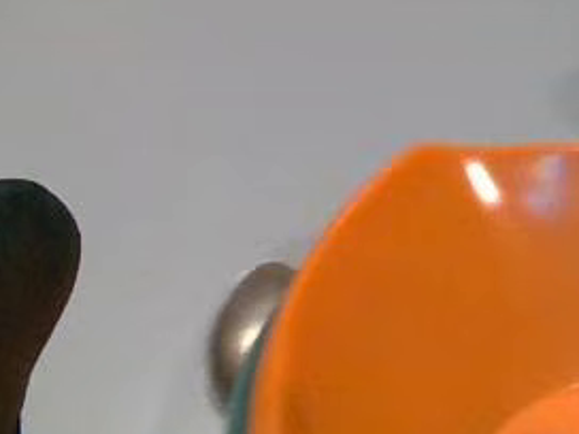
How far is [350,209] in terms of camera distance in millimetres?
232

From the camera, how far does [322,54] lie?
0.465 meters

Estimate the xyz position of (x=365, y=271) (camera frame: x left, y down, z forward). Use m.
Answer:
(-0.020, 0.014, 0.228)

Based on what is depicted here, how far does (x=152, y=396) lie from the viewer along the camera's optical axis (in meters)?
0.275

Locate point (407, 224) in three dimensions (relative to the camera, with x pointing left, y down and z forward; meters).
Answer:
(-0.032, 0.002, 0.242)

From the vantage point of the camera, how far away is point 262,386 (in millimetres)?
189

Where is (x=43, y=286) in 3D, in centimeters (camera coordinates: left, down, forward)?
(2.6, 0.7, 9.1)

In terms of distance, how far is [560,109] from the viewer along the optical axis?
1.329ft

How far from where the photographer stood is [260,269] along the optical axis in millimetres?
308

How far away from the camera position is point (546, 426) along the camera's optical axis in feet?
0.800

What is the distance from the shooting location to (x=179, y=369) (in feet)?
0.928

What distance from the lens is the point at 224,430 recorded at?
263mm
